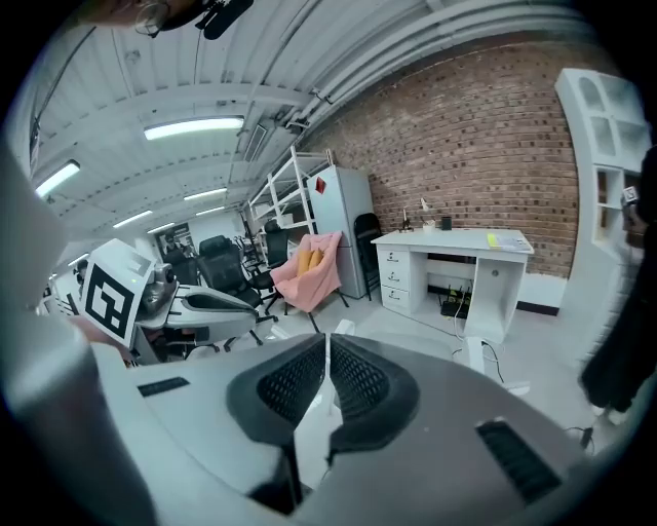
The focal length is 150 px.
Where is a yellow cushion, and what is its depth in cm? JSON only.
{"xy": [304, 255], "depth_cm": 178.3}
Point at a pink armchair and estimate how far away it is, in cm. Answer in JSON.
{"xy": [304, 291], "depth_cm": 136.6}
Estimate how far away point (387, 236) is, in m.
1.504
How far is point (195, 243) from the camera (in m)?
4.535
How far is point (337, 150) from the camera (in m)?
2.048
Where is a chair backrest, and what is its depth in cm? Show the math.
Location: (365, 225)
Opposite edges: (363, 214), (375, 268)
Span in pixels = sqrt((375 - 363)^2 + (268 - 214)^2) = 55 px
Physical span: about 63.8 cm
Depth = focal length * physical span / span in pixels = 150 * 63.8 / 55 = 174.0 cm
